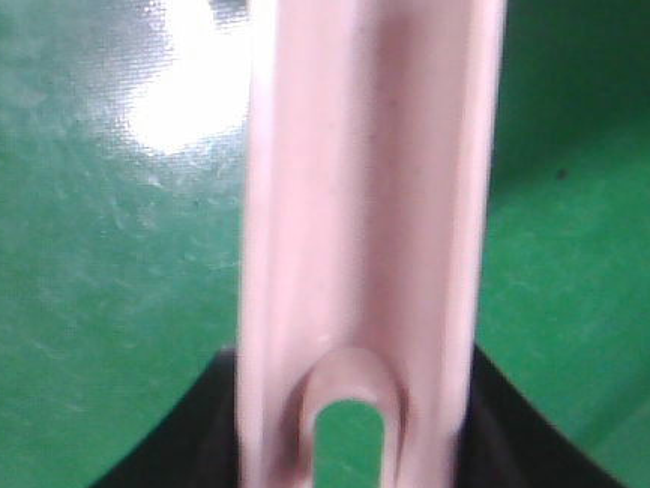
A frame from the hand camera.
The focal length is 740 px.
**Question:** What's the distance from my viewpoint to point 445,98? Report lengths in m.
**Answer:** 0.113 meters

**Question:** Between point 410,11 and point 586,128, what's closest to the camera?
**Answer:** Point 410,11

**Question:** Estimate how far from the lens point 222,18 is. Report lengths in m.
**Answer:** 0.161 meters

